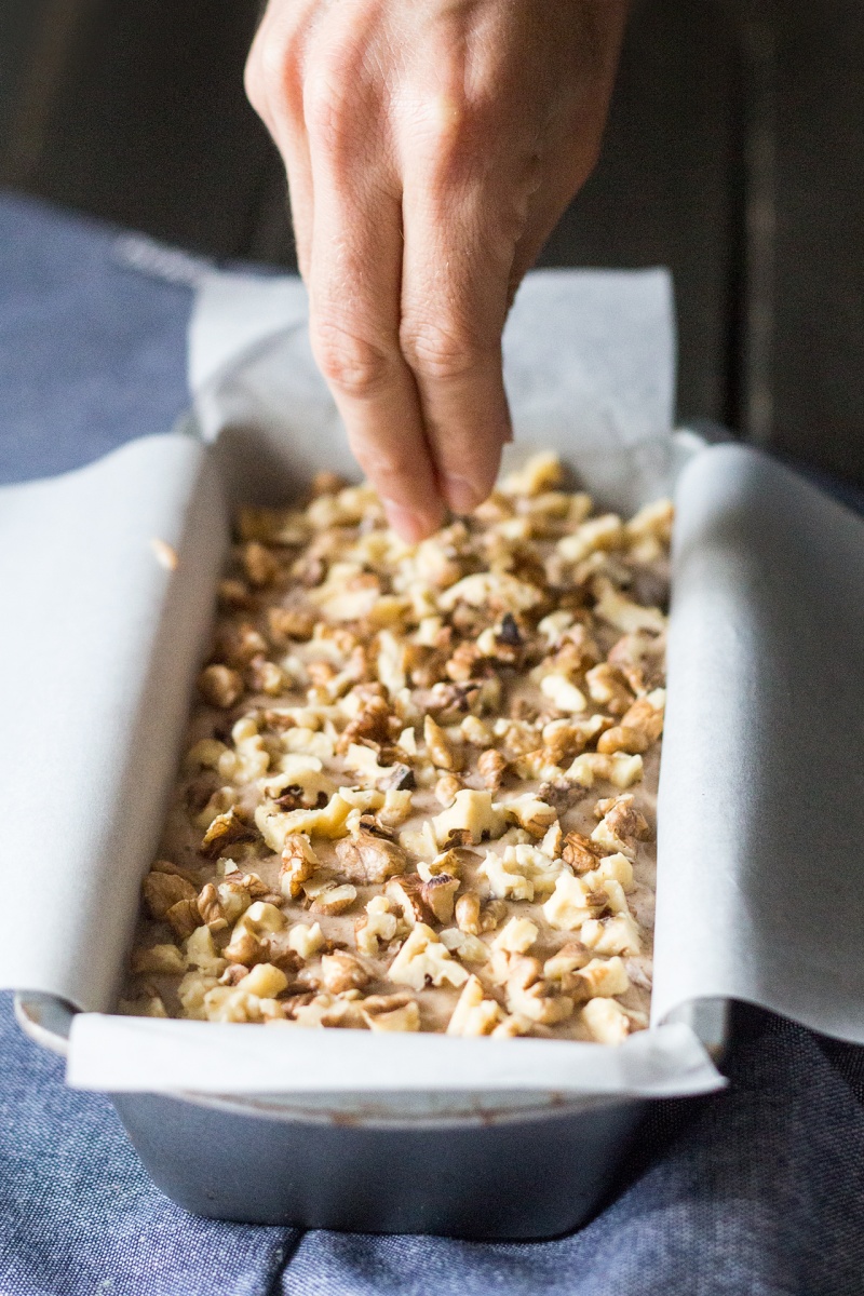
The depth of the metal loaf pan at column 385, row 1146 is 35 cm.
A gripper closing on the metal loaf pan at column 385, row 1146 needs an opening of about 11 cm.
